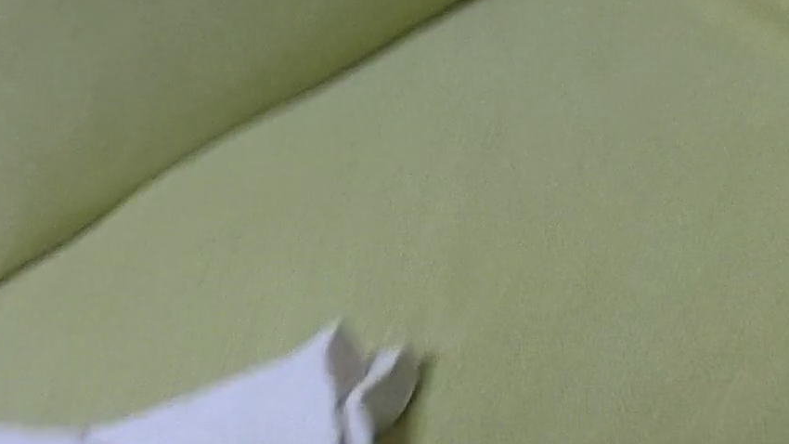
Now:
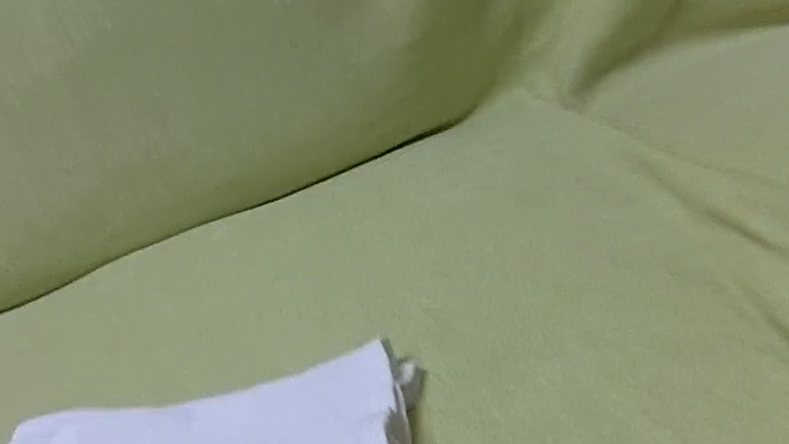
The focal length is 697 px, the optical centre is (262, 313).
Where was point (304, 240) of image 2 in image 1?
[337, 138]
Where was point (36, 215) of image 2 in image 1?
[50, 147]
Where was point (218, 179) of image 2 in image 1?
[240, 75]
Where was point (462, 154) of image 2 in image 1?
[527, 6]
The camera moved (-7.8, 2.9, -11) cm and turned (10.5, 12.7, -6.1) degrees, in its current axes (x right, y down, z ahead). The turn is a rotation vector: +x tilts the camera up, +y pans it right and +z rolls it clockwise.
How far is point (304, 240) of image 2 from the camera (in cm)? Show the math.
In image 1: (337, 138)
Lens distortion: small
Without the rotation = (337, 138) rotated by (-10.5, -12.7, 6.1) degrees = (193, 270)
Shift in x = 193 − 304 = -111 px
Pixels from centre = 193 − 262 = -69 px
Depth = (focal length × move right − pixels from centre × move ahead) ÷ shift = (697 × (-7.8) − (-69) × (-11)) ÷ (-111) = (-5436.6 − 759) ÷ (-111) = -6195.6 ÷ (-111) = 55.8 cm
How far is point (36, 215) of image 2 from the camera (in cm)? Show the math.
In image 1: (50, 147)
Lens distortion: too large to triangulate
Depth ≈ 65.4 cm
